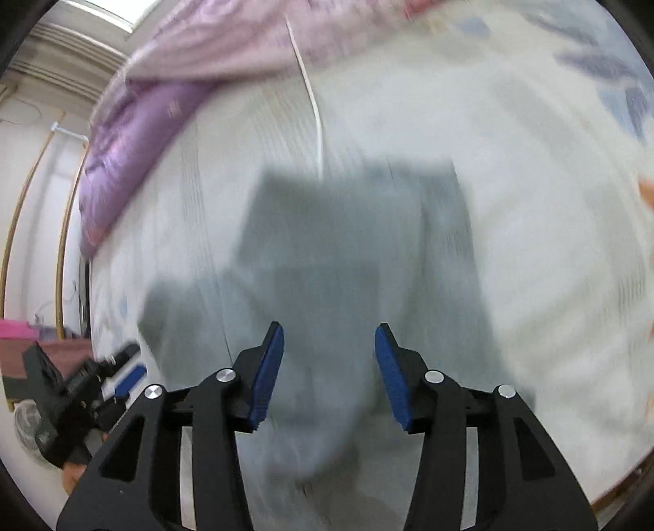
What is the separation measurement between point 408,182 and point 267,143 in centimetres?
19.9

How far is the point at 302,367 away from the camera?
9.31 inches

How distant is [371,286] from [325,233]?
0.234ft

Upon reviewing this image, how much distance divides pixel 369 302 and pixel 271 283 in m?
0.110

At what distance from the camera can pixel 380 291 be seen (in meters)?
0.214

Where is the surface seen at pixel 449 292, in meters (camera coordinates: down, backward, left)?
(0.021, -0.187, -0.099)

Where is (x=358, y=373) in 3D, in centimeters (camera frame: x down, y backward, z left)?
(9.6, -21.1, -2.8)

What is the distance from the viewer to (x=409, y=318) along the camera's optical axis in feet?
0.649

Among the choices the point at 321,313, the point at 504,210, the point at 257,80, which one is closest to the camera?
the point at 504,210

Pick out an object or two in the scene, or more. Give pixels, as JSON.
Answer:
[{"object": "white cable", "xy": [313, 103]}]

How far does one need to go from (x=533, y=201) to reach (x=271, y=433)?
36.8cm

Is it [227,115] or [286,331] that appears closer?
[286,331]

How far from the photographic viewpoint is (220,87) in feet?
1.290

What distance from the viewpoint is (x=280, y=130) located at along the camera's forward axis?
300 millimetres

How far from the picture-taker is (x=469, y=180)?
191 millimetres

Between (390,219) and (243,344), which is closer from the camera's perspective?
(390,219)

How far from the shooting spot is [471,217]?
187mm

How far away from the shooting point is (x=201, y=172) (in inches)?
14.35
